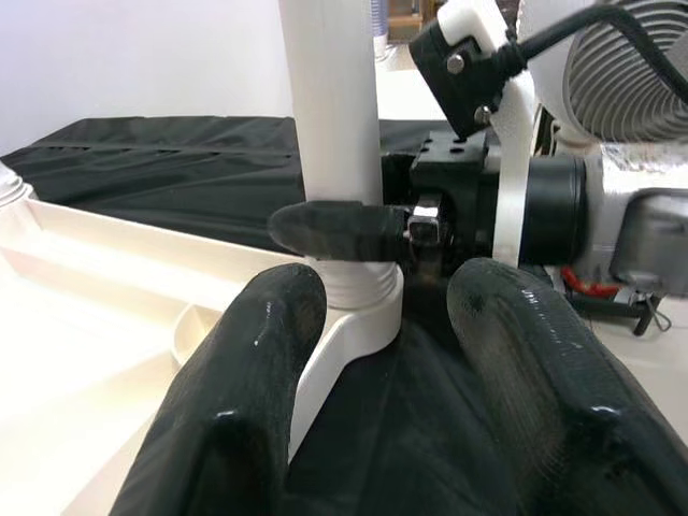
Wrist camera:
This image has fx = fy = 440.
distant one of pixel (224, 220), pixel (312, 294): Pixel (224, 220)
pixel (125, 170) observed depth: 0.445 metres
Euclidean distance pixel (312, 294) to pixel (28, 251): 0.317 metres
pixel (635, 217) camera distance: 0.156 metres
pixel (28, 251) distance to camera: 0.314 metres
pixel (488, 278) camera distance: 0.081 metres
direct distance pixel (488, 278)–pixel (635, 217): 0.110 metres
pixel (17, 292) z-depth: 0.301 metres
